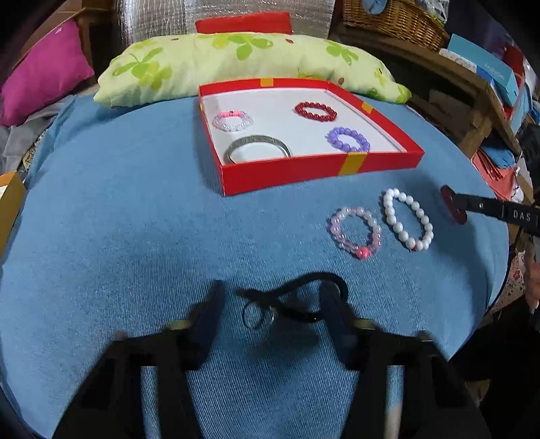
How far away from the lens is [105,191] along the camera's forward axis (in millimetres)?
168

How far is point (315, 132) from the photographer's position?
238 mm

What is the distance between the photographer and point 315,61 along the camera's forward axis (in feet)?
1.03

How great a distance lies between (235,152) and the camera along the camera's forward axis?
201mm

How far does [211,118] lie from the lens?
0.25m

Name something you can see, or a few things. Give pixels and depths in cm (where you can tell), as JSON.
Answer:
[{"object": "pale pink bead bracelet", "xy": [232, 121]}, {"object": "white bead bracelet", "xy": [407, 220]}, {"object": "black cord necklace", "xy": [294, 297]}, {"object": "green leaf-print pillow", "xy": [236, 64], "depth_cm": 29.4}, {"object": "magenta cushion", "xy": [44, 71]}, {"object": "red bead bracelet", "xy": [316, 110]}]

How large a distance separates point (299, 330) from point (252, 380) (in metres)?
0.04

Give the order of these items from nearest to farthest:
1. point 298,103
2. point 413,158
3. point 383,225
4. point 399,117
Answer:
1. point 383,225
2. point 413,158
3. point 298,103
4. point 399,117

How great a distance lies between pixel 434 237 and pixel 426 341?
0.16 metres

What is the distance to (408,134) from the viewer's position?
0.31 meters

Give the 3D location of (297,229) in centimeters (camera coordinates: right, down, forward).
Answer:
(2.1, -0.2, 15.7)

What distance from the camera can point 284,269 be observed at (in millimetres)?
139

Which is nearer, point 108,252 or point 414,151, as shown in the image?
point 108,252

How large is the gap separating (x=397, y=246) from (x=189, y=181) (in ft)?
0.65

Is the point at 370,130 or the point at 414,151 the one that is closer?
the point at 414,151

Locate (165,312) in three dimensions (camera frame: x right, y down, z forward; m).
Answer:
(-0.068, 0.052, 0.115)

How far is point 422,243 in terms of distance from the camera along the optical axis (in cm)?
15.1

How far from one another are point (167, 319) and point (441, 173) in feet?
1.32
